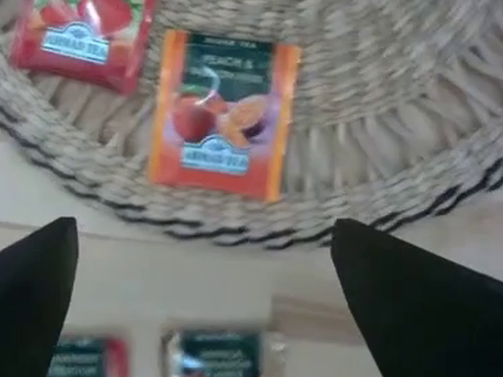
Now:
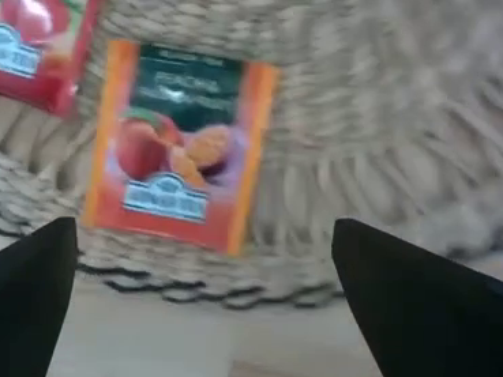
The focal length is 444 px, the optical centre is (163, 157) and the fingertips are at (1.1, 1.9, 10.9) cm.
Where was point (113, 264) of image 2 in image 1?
[172, 216]
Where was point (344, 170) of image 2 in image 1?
[357, 128]
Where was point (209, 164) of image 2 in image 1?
[249, 127]
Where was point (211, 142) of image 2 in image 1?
[250, 109]
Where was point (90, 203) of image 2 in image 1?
[153, 164]
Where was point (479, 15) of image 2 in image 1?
out of view
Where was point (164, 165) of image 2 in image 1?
[212, 129]
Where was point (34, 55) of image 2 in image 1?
[105, 45]
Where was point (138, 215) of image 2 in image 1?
[193, 172]
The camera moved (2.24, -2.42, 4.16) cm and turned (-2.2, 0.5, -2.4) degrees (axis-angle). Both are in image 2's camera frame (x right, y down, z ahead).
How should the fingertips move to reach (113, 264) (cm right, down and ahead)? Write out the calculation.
In image 1: (172, 216)
Lens distortion: small
With the camera's turn undone = (172, 216) rotated by (2.2, -0.5, 2.4) degrees = (166, 199)
Parallax in y = 199 - 264 = -65 px
Pixels from centre = 199 - 157 = 42 px
Depth = (focal length * move down - pixels from centre * move ahead) / parallax = (444 * (-2.42) - 42 * 4.16) / (-65) = (-1074.48 - 174.72) / (-65) = -1249.2 / (-65) = 19.2 cm
Right of the camera = (x - centre x) * depth / focal length = (113 - 163) * 19.2 / 444 = -2.2 cm
Down from the camera = (y - centre y) * depth / focal length = (264 - 157) * 19.2 / 444 = 4.6 cm
From the fingertips = (right, down, depth) - fingertips = (-2.2, 4.6, 19.2) - (1.1, 1.9, 10.9) = (-3.3, 2.7, 8.3) cm
Between the fingers? no
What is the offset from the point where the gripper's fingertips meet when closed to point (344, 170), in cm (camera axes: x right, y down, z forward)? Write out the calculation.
In image 1: (357, 128)
Lens distortion: small
With the camera's turn undone = (357, 128) rotated by (2.2, -0.5, 2.4) degrees = (354, 119)
Parallax in y = 119 - 170 = -51 px
Pixels from centre = 119 - 157 = -38 px
Depth = (focal length * move down - pixels from centre * move ahead) / parallax = (444 * (-2.42) - (-38) * 4.16) / (-51) = (-1074.48 - (-158.08)) / (-51) = -916.4 / (-51) = 18.0 cm
Right of the camera = (x - centre x) * depth / focal length = (344 - 163) * 18.0 / 444 = 7.3 cm
Down from the camera = (y - centre y) * depth / focal length = (170 - 157) * 18.0 / 444 = 0.5 cm
From the fingertips = (right, down, depth) - fingertips = (7.3, 0.5, 18.0) - (1.1, 1.9, 10.9) = (6.2, -1.4, 7.1) cm
Between the fingers? no
